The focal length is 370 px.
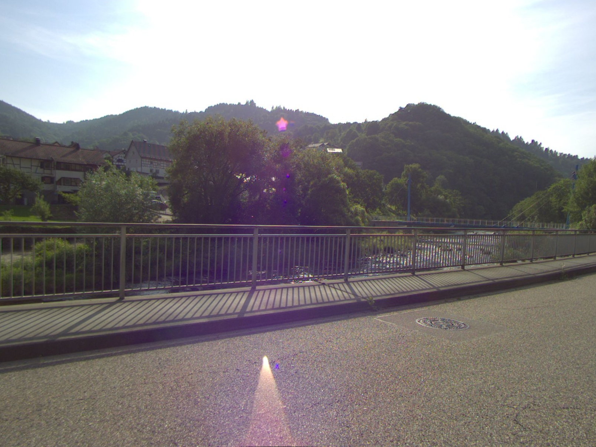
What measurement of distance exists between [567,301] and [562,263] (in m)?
6.59

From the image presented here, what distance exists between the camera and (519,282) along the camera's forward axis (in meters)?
10.2

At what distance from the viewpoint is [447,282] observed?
863 centimetres

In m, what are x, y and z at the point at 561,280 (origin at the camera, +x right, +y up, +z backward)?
(7.54, -1.56, -10.83)

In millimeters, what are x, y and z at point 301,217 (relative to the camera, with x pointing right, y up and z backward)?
(539, 982, -60532)

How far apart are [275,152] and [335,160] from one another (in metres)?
15.4

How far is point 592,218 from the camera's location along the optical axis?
194 ft

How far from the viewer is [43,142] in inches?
2524

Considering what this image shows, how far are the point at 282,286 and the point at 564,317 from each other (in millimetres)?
4911

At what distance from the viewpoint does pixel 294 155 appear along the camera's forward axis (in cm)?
5703

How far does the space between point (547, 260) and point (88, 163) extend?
72149 mm

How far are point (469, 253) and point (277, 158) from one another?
137 ft

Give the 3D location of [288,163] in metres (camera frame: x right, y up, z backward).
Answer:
(-1.32, 7.98, -51.06)

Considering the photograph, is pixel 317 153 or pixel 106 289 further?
pixel 317 153

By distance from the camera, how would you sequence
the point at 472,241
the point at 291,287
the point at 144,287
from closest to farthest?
the point at 144,287
the point at 291,287
the point at 472,241

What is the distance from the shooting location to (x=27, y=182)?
49.7 m

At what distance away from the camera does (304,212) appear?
63071 millimetres

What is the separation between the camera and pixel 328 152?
193 feet

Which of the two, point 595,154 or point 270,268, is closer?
point 270,268

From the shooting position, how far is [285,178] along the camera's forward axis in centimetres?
4751

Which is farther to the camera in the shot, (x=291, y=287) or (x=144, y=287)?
(x=291, y=287)

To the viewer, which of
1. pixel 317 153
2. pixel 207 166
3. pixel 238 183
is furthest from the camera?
pixel 317 153

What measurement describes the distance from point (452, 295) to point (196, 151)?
1689 inches
